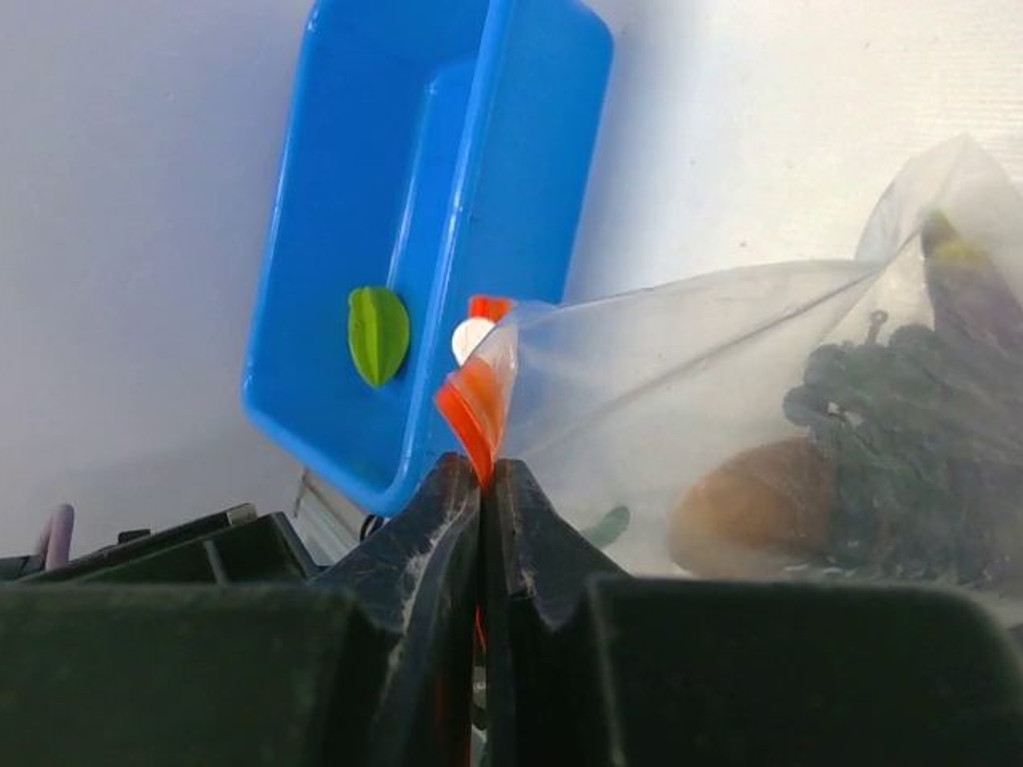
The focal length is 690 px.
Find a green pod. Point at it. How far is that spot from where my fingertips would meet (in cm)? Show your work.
Where the fingertips would meet: at (483, 465), depth ≈ 14.9 cm
Green pod: at (379, 326), depth ≈ 63.0 cm
Ahead = object depth − fingertip depth = 63.0 − 14.9 = 48.1 cm
Right of the fingertips ≈ -10.3 cm
Down from the fingertips ≈ -6.7 cm
Straight-line distance = √(ahead² + right² + down²) = √(48.1² + (-10.3)² + (-6.7)²) = 49.6 cm
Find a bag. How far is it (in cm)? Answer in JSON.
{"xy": [879, 416], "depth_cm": 32.1}
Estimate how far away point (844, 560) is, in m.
0.32
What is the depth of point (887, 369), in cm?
32.4
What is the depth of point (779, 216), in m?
0.38
